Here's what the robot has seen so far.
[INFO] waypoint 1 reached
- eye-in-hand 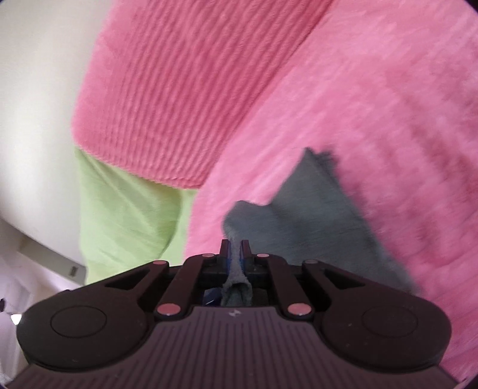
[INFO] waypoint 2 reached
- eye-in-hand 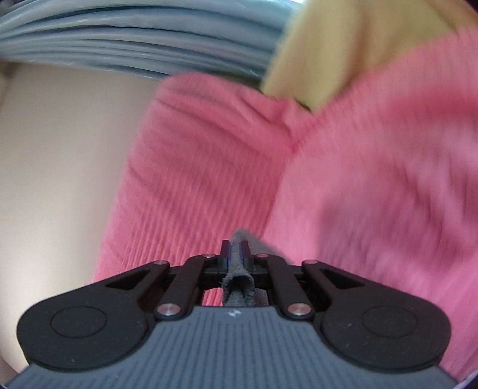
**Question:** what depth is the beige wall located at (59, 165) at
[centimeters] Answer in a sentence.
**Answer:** The camera depth at the beige wall located at (59, 165) is 69.8 centimeters.

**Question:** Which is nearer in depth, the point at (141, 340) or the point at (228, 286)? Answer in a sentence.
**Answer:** In the depth comparison of the point at (141, 340) and the point at (228, 286), the closer one is the point at (141, 340).

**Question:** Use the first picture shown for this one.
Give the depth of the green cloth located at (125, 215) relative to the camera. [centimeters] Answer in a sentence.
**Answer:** The green cloth located at (125, 215) appears at a camera distance of 71.1 centimeters.

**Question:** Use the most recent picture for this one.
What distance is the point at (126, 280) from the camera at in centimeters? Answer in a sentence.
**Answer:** Seen from the camera, the point at (126, 280) lies at a depth of 7.1 centimeters.

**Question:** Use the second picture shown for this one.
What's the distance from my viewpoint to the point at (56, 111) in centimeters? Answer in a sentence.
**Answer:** Judging by eye, the point at (56, 111) is 66.5 centimeters from the camera.

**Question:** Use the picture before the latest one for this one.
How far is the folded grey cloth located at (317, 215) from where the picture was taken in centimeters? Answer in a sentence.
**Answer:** The folded grey cloth located at (317, 215) has a depth from the camera of 15.0 centimeters.

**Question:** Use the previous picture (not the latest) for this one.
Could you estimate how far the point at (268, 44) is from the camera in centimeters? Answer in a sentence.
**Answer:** In camera coordinates, the point at (268, 44) has a depth of 34.0 centimeters.

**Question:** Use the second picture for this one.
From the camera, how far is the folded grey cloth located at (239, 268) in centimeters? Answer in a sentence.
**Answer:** The folded grey cloth located at (239, 268) sits 9.2 centimeters from the camera.

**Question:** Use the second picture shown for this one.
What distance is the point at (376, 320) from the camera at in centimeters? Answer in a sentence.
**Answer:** The camera sees the point at (376, 320) at a depth of 4.3 centimeters.

